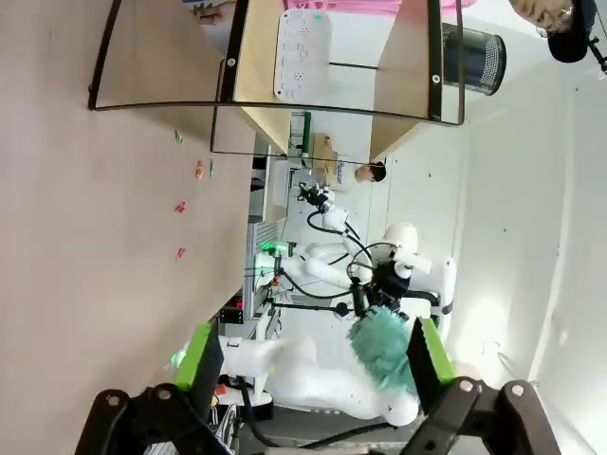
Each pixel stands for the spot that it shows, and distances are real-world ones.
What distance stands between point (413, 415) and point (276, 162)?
1646 mm

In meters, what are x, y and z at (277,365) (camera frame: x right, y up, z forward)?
(-0.073, -0.357, 0.875)

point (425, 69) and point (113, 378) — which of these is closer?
point (425, 69)

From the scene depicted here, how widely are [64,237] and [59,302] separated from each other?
0.07m

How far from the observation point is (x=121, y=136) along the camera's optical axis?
0.36 m

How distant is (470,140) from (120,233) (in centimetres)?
384.7

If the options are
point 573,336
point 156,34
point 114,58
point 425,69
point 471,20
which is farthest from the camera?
point 471,20

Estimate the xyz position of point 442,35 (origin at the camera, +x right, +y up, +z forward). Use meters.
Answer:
(0.128, 0.183, 0.264)

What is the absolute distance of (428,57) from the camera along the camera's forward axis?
267 millimetres

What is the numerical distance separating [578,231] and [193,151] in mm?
2188

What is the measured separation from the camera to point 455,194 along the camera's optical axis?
12.160 feet

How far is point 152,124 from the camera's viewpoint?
1.417 ft

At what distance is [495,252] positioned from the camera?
2.79 metres

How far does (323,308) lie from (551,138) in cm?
217.1

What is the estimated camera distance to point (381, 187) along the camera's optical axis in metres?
3.79

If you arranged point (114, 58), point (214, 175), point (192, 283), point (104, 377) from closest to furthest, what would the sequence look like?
point (114, 58) → point (104, 377) → point (192, 283) → point (214, 175)

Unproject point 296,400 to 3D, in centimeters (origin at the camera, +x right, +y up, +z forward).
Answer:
(-2.2, -45.5, 85.6)

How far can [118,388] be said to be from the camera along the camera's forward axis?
0.38 m

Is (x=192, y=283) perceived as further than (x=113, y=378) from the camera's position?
Yes

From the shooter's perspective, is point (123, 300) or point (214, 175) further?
point (214, 175)

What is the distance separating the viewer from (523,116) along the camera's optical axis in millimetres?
2325

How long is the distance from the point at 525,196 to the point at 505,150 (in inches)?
23.26

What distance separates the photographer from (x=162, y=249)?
51.4 cm
